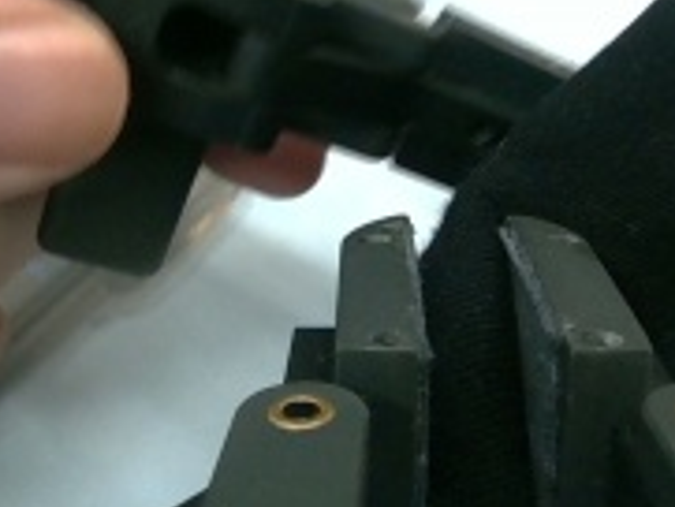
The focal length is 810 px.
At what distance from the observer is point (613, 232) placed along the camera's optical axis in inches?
3.80

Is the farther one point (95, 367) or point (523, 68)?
point (95, 367)

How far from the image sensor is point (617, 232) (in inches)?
3.79

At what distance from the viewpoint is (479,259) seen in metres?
0.096

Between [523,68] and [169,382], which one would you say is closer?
[523,68]

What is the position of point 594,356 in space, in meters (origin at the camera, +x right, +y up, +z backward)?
(0.023, -0.009, -0.071)

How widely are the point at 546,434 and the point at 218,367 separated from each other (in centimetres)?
10.5

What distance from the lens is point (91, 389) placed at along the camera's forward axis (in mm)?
177

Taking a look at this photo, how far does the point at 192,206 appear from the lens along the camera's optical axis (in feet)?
0.663

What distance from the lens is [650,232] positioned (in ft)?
0.313

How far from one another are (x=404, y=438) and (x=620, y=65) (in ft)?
0.173

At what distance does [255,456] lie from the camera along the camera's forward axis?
0.210ft

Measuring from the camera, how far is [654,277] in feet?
0.314

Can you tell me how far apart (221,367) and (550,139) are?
97mm

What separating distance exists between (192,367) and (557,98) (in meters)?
0.104

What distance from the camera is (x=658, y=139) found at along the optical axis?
0.310 feet

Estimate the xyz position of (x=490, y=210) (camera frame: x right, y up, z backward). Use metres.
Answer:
(0.019, 0.005, -0.099)

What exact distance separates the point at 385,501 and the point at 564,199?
0.044 metres

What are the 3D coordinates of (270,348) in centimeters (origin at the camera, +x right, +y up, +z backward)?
(-1.4, -2.0, -17.1)
